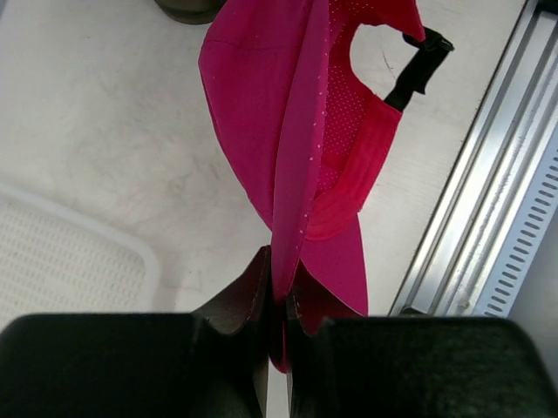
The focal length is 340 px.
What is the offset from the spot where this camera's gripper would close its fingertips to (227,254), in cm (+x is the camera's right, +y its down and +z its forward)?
(-7.2, 3.8, 32.0)

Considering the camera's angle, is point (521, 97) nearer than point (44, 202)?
Yes

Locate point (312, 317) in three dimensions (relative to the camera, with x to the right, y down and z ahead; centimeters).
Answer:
(0.7, 2.3, 7.6)

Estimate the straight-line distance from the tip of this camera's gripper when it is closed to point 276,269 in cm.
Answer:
4.2

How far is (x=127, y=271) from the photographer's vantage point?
18.89 inches

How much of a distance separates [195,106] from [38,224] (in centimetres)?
29.2

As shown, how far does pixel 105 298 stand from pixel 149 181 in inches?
6.98

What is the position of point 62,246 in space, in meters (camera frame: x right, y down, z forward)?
(-0.319, 0.046, 0.494)

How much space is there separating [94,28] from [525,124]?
0.61 meters

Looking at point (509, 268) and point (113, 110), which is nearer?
point (509, 268)

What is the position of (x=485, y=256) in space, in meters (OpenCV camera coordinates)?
(0.258, 0.053, 0.428)

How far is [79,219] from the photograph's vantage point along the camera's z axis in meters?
0.49

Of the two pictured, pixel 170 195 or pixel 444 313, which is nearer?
pixel 444 313

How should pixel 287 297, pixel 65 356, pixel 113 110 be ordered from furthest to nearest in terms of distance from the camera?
pixel 113 110, pixel 287 297, pixel 65 356

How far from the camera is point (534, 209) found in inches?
16.61

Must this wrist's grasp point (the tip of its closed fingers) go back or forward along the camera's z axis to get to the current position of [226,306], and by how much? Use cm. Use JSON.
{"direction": "back", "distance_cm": 6.7}

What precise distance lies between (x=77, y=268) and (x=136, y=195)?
137 millimetres

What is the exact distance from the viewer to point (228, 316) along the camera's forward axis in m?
0.07

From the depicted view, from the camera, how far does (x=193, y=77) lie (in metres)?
0.48

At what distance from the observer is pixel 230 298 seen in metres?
0.09

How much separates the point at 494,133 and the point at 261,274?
1.448ft

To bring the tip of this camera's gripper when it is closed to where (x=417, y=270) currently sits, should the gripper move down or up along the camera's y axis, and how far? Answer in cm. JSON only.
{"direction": "down", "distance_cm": 5.5}

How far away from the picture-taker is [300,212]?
0.10m

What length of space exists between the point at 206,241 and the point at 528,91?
18.10 inches

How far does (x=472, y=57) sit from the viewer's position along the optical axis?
0.44 metres

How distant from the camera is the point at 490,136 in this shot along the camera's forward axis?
1.409 ft

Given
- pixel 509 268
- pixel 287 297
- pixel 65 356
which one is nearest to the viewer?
pixel 65 356
